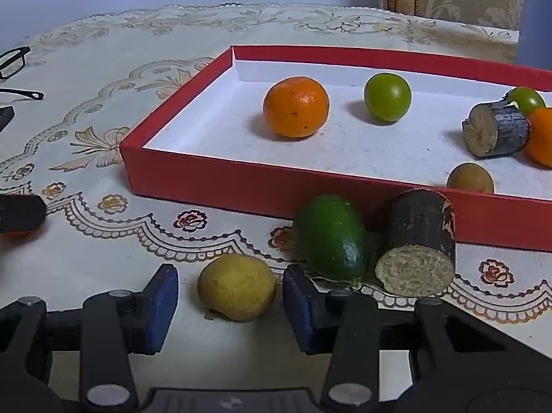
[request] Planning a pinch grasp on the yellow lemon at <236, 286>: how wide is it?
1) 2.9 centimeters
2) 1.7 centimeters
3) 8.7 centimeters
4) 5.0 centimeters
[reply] 1
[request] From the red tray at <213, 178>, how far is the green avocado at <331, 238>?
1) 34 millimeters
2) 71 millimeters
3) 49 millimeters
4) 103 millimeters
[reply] 2
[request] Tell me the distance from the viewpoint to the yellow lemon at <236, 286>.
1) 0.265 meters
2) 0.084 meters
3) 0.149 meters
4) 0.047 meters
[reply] 3
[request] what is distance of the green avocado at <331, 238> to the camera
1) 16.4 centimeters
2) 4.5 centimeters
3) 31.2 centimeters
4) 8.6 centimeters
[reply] 1
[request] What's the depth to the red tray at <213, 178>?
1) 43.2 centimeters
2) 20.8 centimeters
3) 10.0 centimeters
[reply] 2
